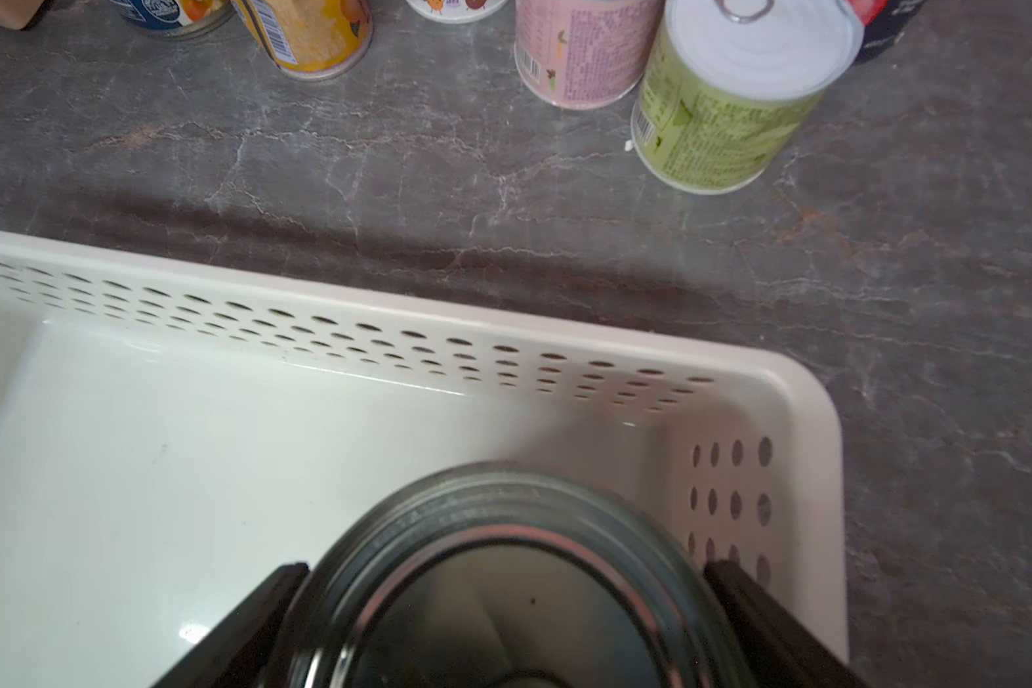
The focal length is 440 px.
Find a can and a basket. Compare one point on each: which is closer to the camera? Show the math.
Can: pixel (760, 33), depth: about 17.4 cm
Basket: pixel (148, 425), depth: about 20.3 cm
Comparison: 17.4 < 20.3
Closer to the camera: can
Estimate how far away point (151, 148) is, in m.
0.246
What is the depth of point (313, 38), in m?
0.227
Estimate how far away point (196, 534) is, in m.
0.191
